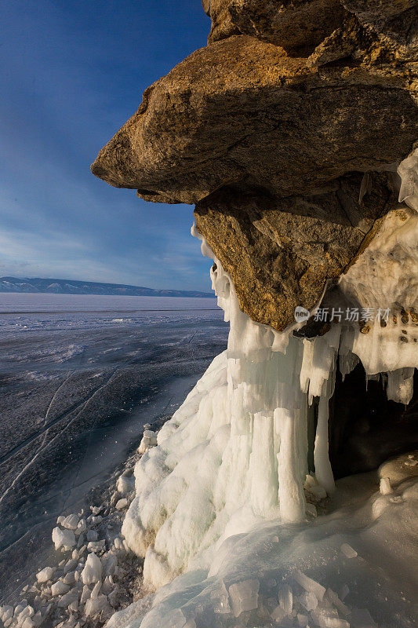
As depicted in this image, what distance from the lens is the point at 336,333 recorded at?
3459mm

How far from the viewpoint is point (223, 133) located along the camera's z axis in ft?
6.70

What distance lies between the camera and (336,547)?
2654 mm

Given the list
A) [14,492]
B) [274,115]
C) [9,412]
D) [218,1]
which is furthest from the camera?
[9,412]

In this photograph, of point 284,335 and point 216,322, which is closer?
point 284,335

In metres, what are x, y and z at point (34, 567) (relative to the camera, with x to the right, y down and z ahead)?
(-2.82, 4.09, 4.52)

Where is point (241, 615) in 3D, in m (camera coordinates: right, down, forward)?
(0.25, 2.24, 2.09)

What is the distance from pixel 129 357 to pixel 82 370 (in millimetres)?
3218

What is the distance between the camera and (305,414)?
396 cm

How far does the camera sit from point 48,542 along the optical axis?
500 cm

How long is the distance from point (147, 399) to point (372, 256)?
1037cm

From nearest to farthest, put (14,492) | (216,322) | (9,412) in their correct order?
1. (14,492)
2. (9,412)
3. (216,322)

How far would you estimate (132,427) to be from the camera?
9.09 m

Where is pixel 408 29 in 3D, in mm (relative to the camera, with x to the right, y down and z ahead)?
(915, -1306, 1286)

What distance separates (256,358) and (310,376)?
2.56 feet

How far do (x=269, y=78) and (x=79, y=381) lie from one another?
46.1 feet

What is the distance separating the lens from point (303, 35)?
61.2 inches

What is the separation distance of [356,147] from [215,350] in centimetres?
1831

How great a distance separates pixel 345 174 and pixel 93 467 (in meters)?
8.04

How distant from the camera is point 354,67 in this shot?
1.50 metres

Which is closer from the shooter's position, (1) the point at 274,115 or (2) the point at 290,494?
(1) the point at 274,115

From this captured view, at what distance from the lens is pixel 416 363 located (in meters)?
2.89

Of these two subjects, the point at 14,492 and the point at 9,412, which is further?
the point at 9,412
